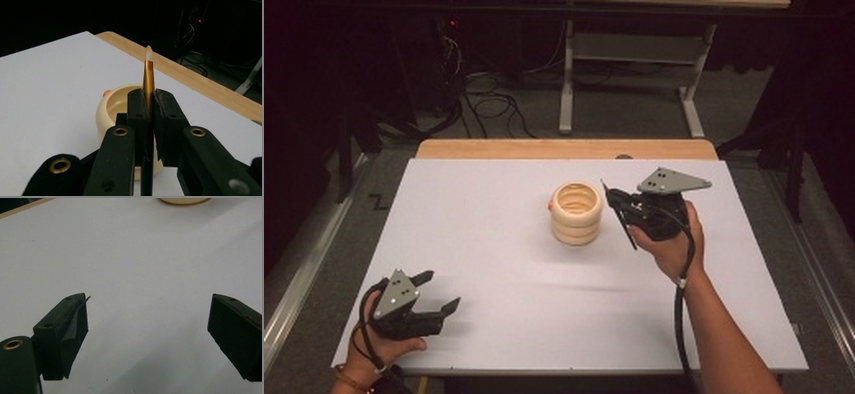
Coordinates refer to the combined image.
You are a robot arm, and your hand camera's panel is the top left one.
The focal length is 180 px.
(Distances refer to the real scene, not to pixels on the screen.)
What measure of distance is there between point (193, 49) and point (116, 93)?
6.339 feet

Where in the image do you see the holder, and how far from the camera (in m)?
(117, 108), 0.256 m

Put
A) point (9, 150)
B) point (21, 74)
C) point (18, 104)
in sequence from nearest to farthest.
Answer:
point (9, 150), point (18, 104), point (21, 74)

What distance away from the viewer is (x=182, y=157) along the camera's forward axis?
0.241ft

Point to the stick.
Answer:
(148, 74)

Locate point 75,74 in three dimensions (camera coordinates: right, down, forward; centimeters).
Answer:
(-12.9, -5.6, 41.7)

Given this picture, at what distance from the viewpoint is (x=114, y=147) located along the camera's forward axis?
6.2 centimetres

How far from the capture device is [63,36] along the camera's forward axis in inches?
47.11

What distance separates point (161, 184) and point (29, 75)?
357 mm

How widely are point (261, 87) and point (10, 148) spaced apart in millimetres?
1902

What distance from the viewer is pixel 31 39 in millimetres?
1044

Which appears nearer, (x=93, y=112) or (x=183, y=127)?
(x=183, y=127)

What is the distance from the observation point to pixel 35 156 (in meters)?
0.266

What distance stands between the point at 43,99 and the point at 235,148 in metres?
0.360

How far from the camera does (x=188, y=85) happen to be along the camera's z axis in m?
0.444

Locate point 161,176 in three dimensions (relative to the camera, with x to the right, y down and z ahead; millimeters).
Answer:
(44, 112, 251)

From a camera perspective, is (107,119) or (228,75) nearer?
(107,119)

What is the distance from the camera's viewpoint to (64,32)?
1.193 metres

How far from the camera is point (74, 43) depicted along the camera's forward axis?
1.716ft
